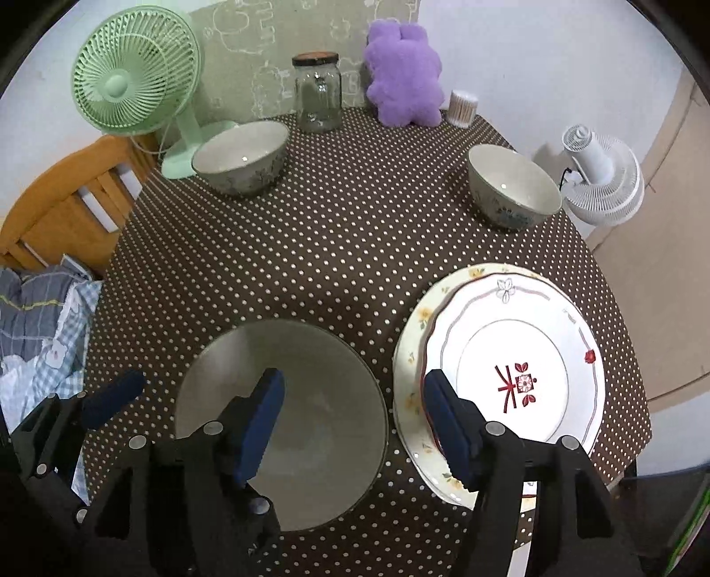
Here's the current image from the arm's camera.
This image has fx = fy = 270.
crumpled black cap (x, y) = not in frame
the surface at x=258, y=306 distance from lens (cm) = 24.3
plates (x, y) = x=510, y=355
